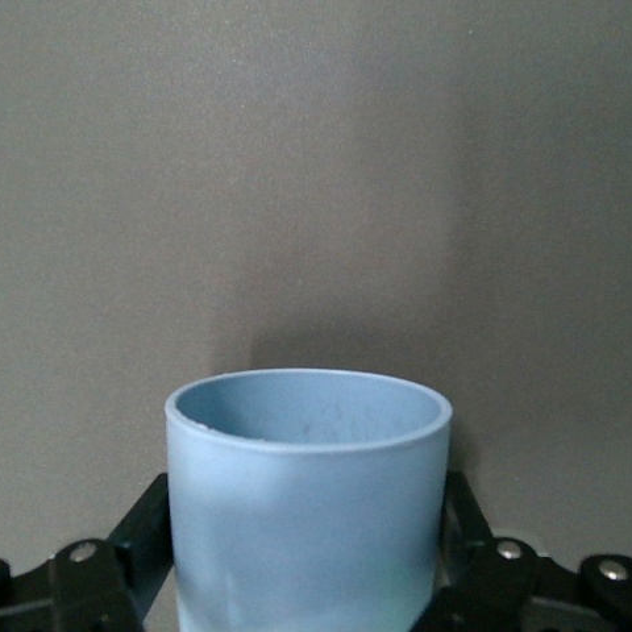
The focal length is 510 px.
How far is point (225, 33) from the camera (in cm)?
18.0
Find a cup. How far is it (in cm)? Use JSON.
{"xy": [306, 473], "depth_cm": 10.5}
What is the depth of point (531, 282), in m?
0.174
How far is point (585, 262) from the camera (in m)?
0.172
